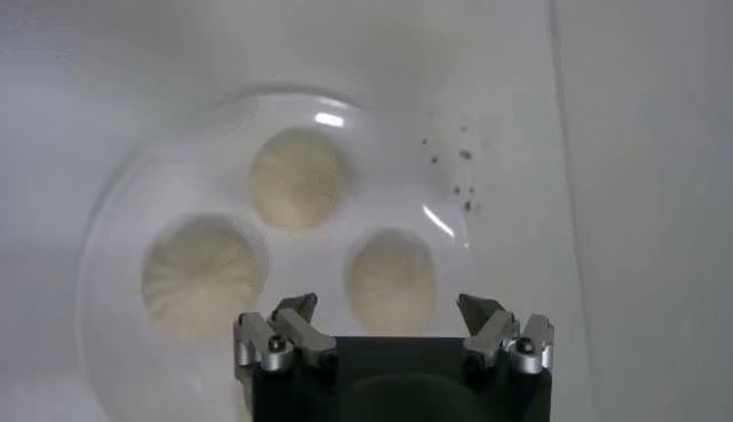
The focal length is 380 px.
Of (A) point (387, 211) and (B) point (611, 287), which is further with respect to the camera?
(B) point (611, 287)

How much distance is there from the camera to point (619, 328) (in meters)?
0.404

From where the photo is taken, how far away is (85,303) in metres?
0.254

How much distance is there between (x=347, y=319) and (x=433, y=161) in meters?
0.182

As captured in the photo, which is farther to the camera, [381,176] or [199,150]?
[381,176]

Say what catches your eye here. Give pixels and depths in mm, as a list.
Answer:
- plate (139, 195): 275 mm

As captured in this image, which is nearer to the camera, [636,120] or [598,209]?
[636,120]

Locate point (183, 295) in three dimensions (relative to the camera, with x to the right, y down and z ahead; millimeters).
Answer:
(-145, 64, 288)

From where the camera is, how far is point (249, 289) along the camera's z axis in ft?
1.008

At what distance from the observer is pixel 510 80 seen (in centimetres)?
44.7

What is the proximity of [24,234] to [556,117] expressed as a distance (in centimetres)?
53.3

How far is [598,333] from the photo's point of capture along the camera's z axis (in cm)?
42.6

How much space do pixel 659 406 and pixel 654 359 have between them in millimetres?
44

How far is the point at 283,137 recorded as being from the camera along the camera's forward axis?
327 millimetres

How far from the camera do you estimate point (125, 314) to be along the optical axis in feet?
0.878

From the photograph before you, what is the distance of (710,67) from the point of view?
1.114ft

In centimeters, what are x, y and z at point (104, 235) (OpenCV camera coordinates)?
(-18.7, 1.6, 26.2)

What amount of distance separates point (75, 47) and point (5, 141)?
0.087m
